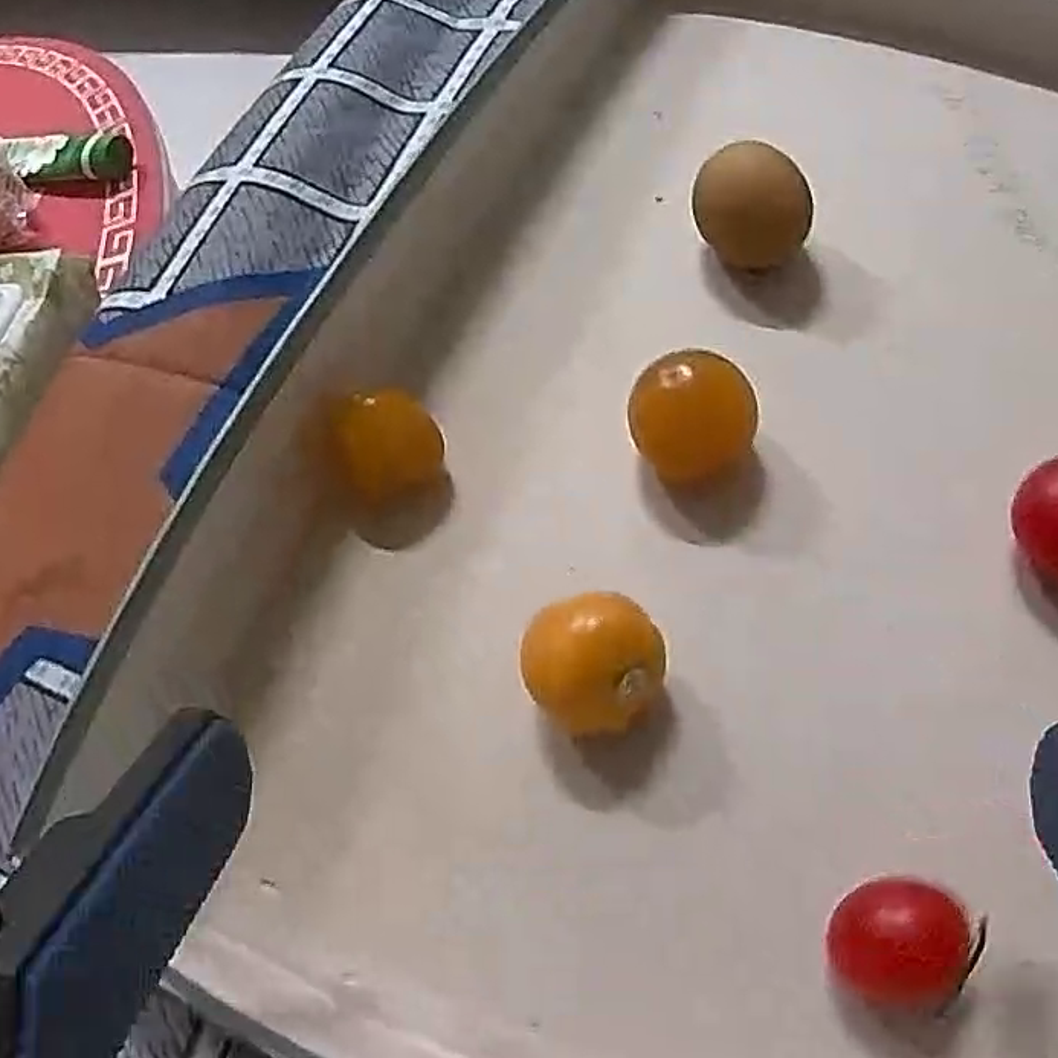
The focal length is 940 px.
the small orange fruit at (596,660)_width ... 2 cm
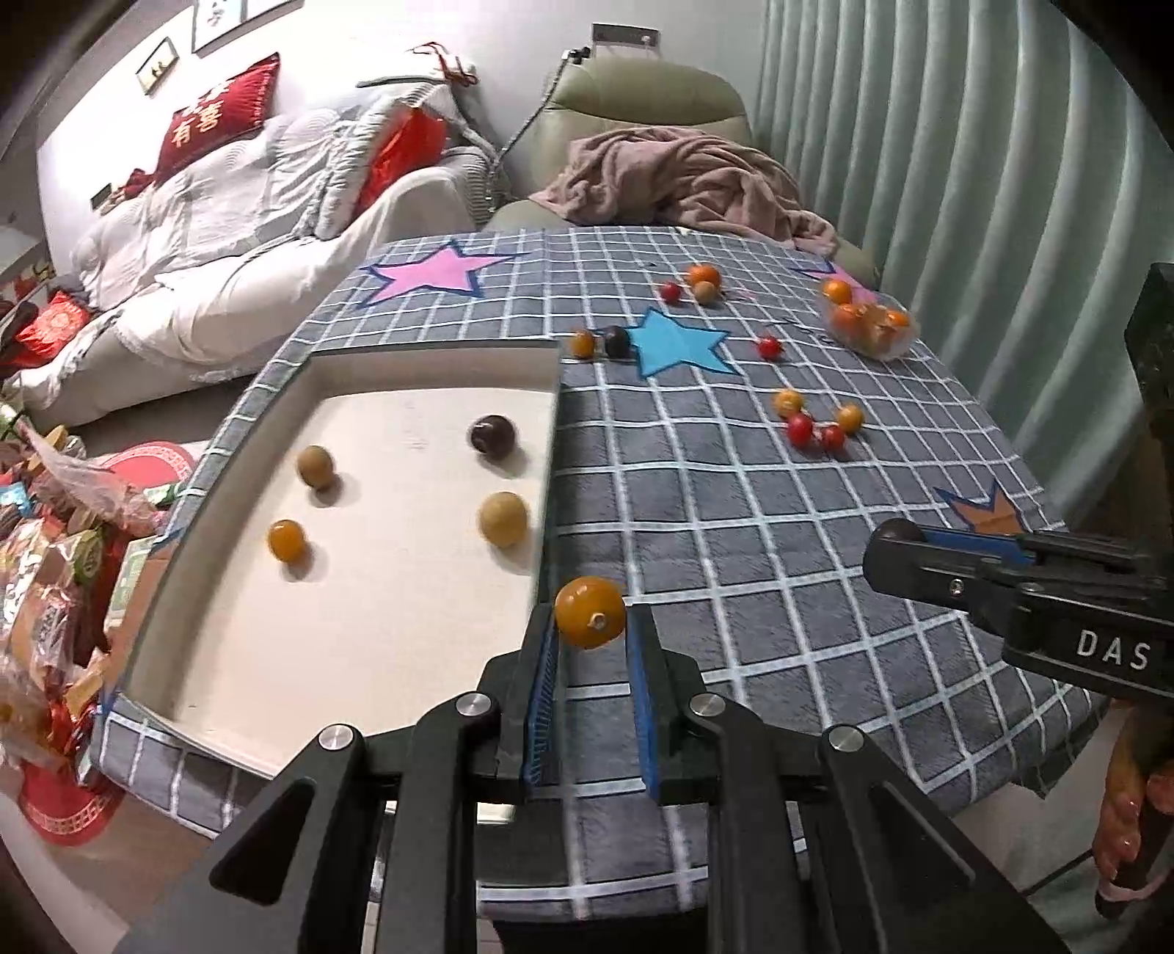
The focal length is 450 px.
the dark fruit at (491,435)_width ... 3 cm
